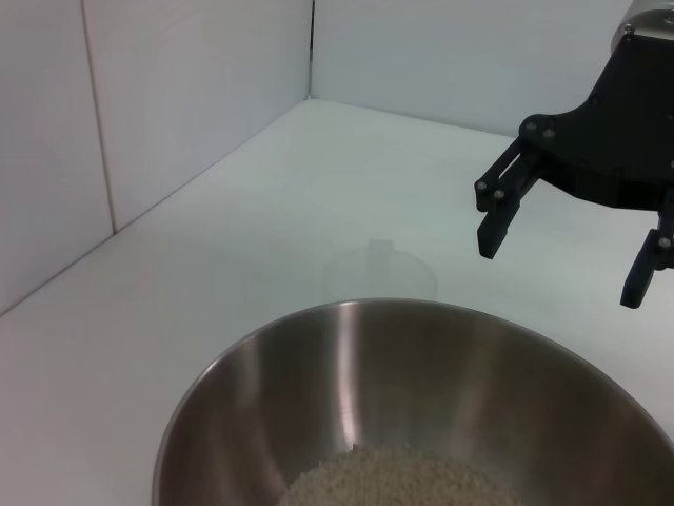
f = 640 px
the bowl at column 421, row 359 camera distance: 37 cm
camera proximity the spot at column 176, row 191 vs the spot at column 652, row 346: The spot at column 652, row 346
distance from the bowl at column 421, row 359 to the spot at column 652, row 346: 21 cm
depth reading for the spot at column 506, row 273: 53 cm
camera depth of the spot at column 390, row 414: 37 cm
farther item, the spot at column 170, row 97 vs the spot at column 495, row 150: The spot at column 495, row 150
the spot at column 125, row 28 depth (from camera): 50 cm
